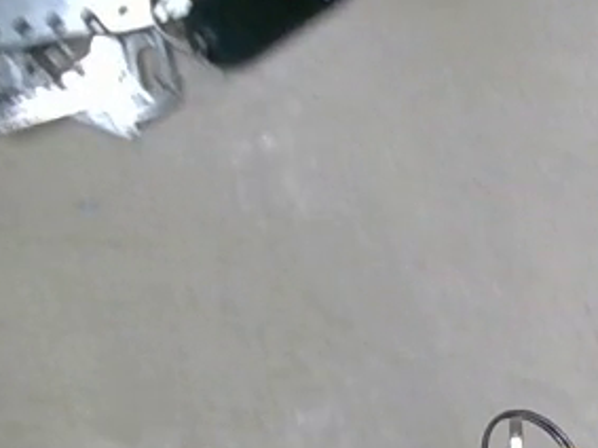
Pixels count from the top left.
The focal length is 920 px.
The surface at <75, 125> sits 0.278 metres from the camera.
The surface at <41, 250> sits 0.277 metres from the camera.
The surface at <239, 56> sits 0.258 metres from the camera.
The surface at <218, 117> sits 0.261 metres from the camera.
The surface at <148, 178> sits 0.267 metres from the camera.
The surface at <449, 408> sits 0.229 metres from the camera.
